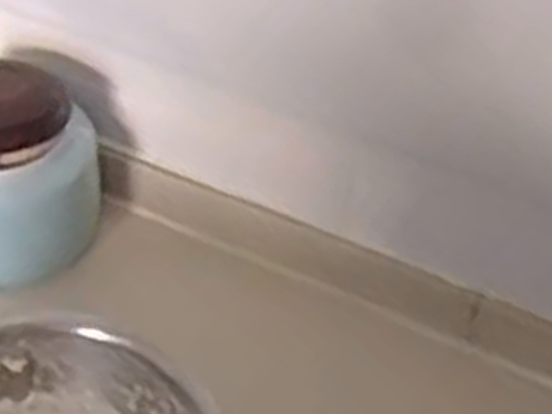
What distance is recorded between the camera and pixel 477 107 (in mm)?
813

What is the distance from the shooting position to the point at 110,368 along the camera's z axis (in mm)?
757

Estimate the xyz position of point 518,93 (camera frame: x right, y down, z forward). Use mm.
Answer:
(150, -71, 795)

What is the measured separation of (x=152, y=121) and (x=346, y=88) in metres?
0.144

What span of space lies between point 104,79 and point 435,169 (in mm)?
237

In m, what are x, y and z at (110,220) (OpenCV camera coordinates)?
(-0.122, 0.010, 0.921)

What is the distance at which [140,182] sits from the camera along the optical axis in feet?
2.984

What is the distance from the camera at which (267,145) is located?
87.9cm

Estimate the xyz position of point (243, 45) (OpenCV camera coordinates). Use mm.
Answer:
(-22, -109, 846)

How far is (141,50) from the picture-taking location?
0.866 meters

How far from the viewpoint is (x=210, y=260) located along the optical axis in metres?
0.942

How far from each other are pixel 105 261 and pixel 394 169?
9.19 inches

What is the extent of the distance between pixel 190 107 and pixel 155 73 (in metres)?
0.034

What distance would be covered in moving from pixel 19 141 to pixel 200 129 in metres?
0.139

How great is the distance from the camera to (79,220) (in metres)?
0.856

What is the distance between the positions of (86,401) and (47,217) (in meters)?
0.130

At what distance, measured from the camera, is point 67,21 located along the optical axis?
34.42 inches

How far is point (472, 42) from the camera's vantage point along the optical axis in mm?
795
